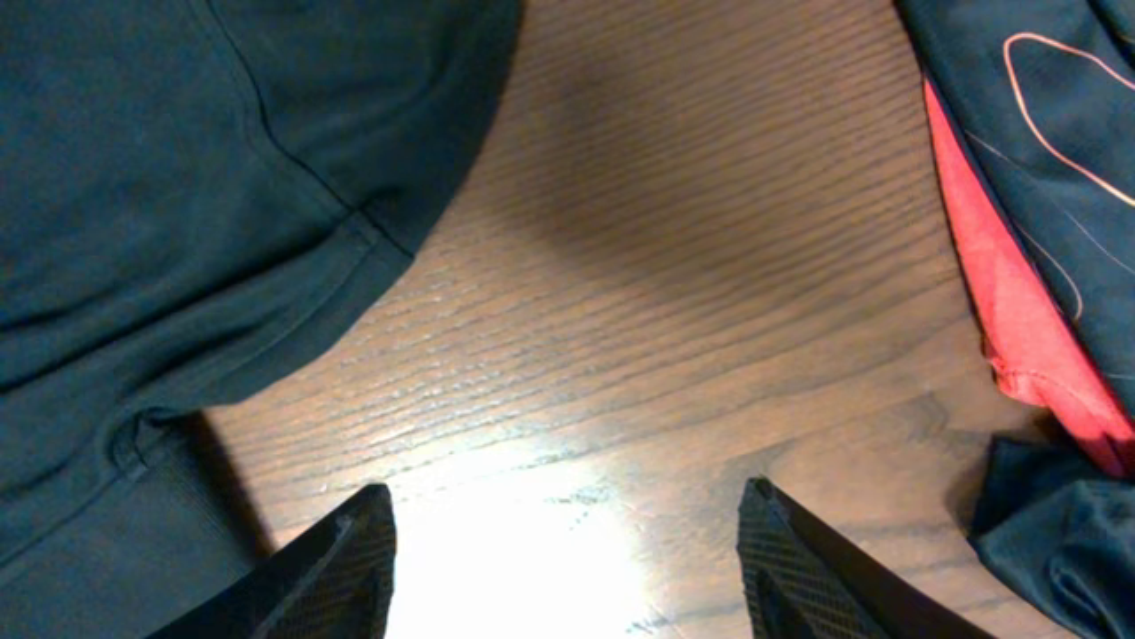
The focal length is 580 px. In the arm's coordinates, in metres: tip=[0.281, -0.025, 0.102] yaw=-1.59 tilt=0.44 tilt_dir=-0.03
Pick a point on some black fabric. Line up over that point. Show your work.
Black fabric: at (1054, 517)
Going straight down, the gripper lands at: (562, 418)
Error right in the picture ≈ 0.171 m
Error up in the picture ≈ -0.032 m
Picture right, in the arm's axes = (cos(yaw), sin(yaw)) = (cos(-1.59), sin(-1.59)) = (-0.019, -1.000)
Picture up, in the arm's axes = (-sin(yaw), cos(yaw)) = (1.000, -0.019)
Move = error right * picture right + error up * picture up = 0.171 * (-0.019, -1.000) + (-0.032) * (1.000, -0.019) = (-0.035, -0.170) m
New position = tip + move = (0.281, -0.025) + (-0.035, -0.170) = (0.246, -0.195) m
Distance to move = sqrt((-0.035)^2 + (-0.170)^2) = 0.174 m
Already lined up (within 0.02 m)? 0.174 >= 0.02, so no
